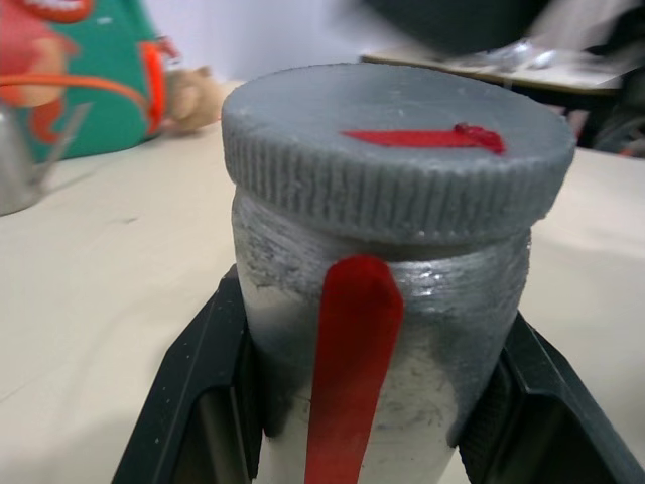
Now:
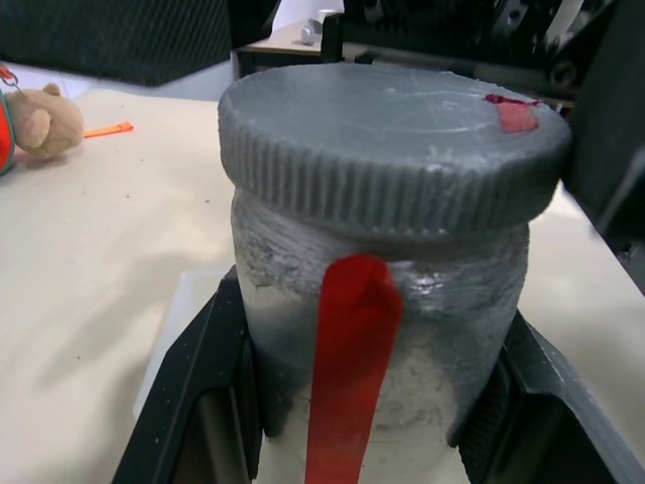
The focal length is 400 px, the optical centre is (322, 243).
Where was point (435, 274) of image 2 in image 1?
moved
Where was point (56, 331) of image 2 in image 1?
[180, 282]
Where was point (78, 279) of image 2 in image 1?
[202, 241]
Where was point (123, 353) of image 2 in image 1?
hidden
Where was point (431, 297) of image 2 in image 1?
moved
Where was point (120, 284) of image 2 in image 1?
hidden
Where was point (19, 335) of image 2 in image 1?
[150, 279]
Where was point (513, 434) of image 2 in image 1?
on the gripper
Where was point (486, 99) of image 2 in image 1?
moved
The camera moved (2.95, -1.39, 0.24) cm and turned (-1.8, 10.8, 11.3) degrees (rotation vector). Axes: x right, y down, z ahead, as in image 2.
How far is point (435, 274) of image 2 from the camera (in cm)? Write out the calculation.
Match in image 1: it moved, so can't triangulate
Depth by eye ≈ 5.4 cm
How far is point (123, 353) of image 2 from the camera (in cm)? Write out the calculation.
Match in image 1: hidden, so can't triangulate
Depth by eye ≈ 24.4 cm
